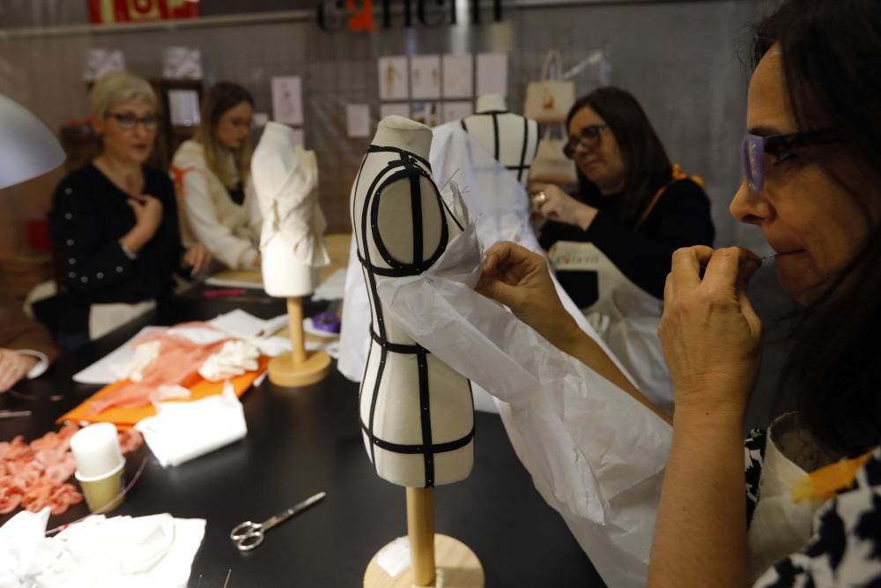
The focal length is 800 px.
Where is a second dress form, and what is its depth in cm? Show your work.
Pixel: (396, 362)
Edges: (390, 116), (422, 487)
Span in the image = √((422 − 390)² + (487 − 116)²) = 372 px
Real span ≈ 38.4 cm
Depth = focal length × real span / span in the image = 800 × 38.4 / 372 = 82.6 cm
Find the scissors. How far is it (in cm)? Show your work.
Pixel: (257, 530)
Edges: (233, 542), (326, 493)
Span in the image = √((326 − 233)² + (542 − 493)²) = 105 px
Real span ≈ 12.3 cm
Depth = focal length × real span / span in the image = 800 × 12.3 / 105 = 93.7 cm
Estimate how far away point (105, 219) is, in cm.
175.3
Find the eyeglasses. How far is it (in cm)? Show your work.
Pixel: (778, 151)
Edges: (741, 165), (836, 129)
Span in the image = √((836 − 741)² + (165 − 129)²) = 102 px
Real span ≈ 9.0 cm
Depth = focal length × real span / span in the image = 800 × 9.0 / 102 = 70.6 cm
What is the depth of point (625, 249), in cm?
146.0
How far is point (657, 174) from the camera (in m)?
1.593
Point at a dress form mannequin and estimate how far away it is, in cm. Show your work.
Pixel: (290, 242)
Edges: (281, 124), (302, 385)
Span in the image = √((302 − 281)² + (385 − 124)²) = 262 px
Real span ≈ 44.5 cm
Depth = focal length × real span / span in the image = 800 × 44.5 / 262 = 135.9 cm
